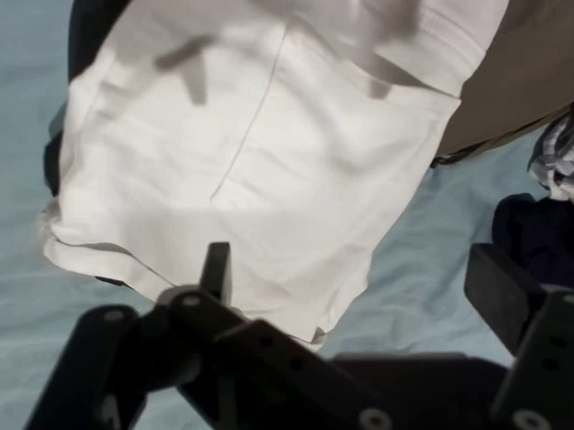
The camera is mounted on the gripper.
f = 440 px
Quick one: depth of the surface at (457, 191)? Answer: 399 mm
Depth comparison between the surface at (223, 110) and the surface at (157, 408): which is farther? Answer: The surface at (157, 408)
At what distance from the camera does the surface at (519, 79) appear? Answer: 335 mm
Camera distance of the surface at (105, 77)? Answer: 234 mm
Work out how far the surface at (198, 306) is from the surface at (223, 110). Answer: 157 mm
